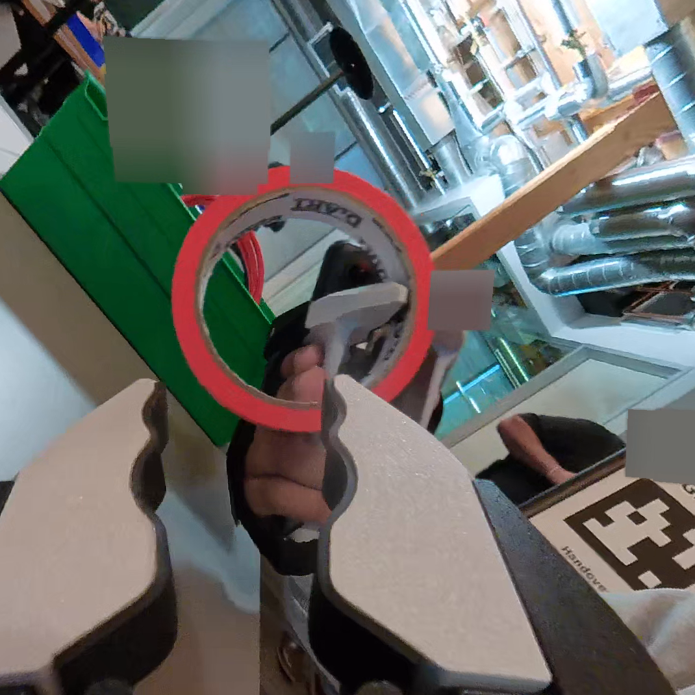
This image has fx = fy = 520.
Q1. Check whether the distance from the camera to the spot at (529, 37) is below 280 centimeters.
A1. No.

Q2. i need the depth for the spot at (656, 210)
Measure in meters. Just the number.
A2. 2.874

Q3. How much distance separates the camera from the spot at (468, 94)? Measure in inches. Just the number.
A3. 179.4

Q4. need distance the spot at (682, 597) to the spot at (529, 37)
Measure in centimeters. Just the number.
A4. 426.7

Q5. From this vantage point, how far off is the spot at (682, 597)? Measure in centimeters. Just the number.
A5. 38.4

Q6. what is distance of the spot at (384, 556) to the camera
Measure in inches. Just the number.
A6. 3.0

